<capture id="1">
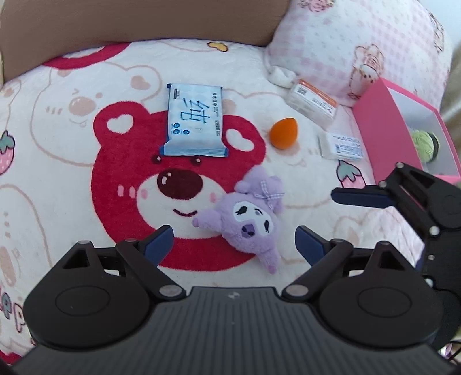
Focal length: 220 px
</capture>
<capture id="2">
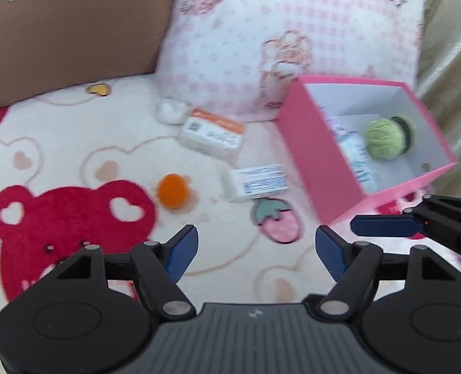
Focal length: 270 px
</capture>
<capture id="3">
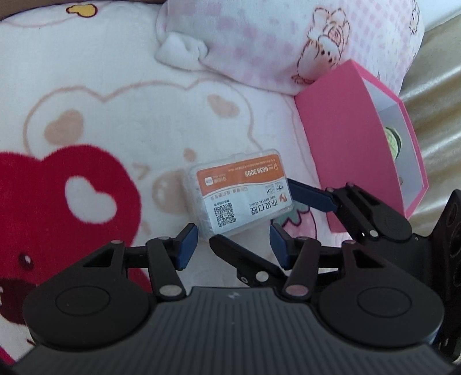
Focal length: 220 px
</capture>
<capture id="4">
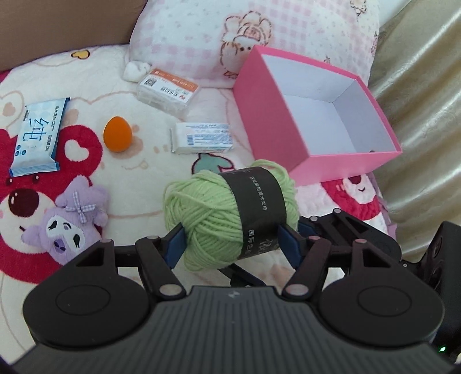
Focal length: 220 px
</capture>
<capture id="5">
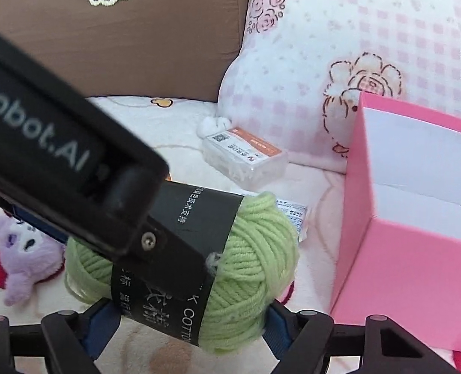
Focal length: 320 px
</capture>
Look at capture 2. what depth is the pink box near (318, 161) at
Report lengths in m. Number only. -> 0.357
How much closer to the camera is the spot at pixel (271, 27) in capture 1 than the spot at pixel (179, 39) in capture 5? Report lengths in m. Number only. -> 0.108
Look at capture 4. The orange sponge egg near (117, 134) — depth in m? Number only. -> 0.234
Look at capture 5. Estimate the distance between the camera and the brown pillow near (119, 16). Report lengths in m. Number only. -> 0.443
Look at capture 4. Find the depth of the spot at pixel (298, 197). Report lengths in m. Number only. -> 0.328
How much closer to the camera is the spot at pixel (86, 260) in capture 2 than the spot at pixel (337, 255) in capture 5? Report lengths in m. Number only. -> 0.186
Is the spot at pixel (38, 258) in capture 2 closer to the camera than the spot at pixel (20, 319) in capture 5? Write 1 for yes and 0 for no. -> 0
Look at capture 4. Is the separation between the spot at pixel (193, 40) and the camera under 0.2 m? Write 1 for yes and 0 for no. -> 0
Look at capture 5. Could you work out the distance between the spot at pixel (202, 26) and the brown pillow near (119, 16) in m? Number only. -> 0.138
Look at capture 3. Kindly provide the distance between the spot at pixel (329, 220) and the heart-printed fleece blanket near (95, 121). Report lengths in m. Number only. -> 0.280
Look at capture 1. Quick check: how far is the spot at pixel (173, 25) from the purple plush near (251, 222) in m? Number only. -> 0.353
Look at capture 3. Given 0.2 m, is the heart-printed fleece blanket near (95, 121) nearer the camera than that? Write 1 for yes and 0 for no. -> 1
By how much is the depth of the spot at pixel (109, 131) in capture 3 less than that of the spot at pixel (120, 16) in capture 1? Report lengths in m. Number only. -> 0.106
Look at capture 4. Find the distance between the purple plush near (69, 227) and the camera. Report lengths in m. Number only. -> 0.167
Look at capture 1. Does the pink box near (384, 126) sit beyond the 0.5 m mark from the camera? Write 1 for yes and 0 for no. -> 0
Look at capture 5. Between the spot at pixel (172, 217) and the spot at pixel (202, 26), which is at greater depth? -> spot at pixel (202, 26)
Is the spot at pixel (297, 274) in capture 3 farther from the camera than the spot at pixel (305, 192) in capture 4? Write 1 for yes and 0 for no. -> 0
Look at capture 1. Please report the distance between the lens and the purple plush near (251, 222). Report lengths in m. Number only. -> 0.221
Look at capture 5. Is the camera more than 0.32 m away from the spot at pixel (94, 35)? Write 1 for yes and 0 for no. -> 1
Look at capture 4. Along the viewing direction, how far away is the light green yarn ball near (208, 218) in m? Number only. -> 0.129
